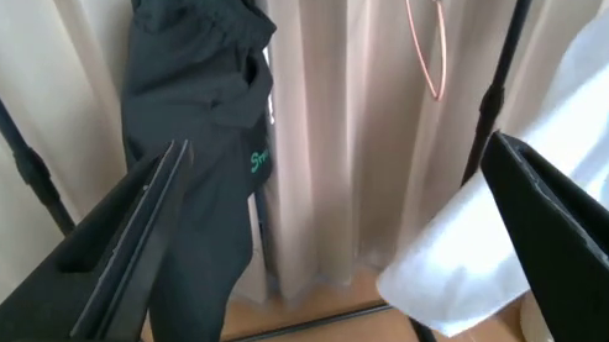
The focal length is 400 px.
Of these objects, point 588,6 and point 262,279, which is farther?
point 262,279

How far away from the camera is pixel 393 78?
89.8 cm

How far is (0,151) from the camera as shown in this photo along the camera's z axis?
2.682 feet

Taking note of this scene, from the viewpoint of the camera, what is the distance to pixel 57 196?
2.063ft

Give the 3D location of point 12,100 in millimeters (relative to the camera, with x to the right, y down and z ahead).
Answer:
(-521, -126, 718)

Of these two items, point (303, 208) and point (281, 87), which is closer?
point (281, 87)

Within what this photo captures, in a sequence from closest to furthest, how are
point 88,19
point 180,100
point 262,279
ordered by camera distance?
point 180,100 → point 88,19 → point 262,279

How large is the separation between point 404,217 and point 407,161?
0.718 ft

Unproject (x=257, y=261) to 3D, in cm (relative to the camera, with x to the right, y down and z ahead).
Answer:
(-13.5, 25.8, 116.3)

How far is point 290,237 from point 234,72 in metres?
0.742

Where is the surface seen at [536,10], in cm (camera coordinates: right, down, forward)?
(47.3, -32.8, 81.3)

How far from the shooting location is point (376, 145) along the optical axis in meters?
1.049

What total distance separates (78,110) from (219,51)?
1.589ft

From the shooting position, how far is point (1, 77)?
686 mm

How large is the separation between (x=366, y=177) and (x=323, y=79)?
383 millimetres

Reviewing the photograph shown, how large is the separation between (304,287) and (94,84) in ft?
2.950

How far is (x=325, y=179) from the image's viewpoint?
104.4 centimetres

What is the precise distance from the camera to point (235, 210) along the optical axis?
2.132 feet

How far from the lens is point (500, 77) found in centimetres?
65.1

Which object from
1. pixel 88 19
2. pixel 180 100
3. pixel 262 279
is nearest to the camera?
pixel 180 100

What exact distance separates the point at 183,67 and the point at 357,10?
448 mm

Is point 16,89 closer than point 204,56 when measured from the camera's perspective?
No

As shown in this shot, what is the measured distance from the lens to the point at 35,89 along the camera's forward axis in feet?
2.358
